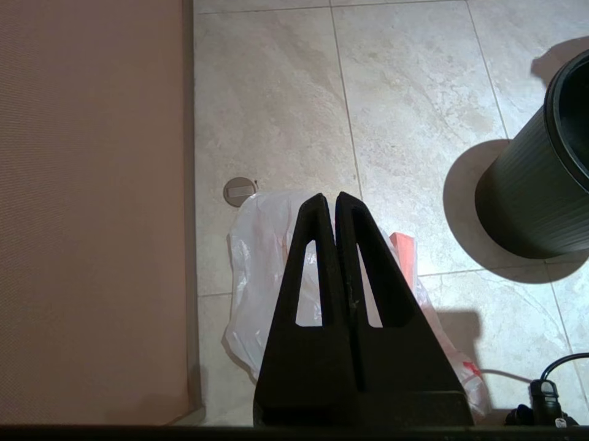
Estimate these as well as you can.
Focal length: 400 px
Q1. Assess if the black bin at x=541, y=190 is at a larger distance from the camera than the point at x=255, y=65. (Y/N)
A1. N.

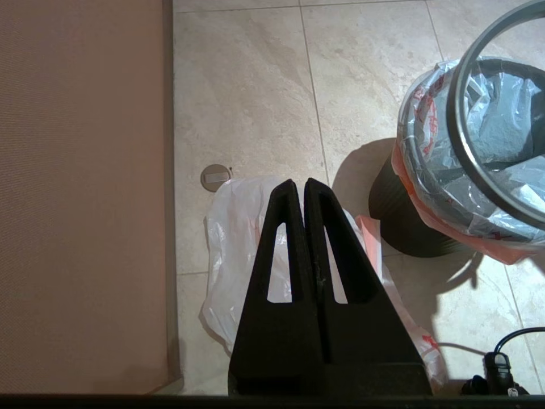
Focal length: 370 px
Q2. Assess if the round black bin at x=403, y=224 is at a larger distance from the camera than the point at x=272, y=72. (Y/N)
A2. N.

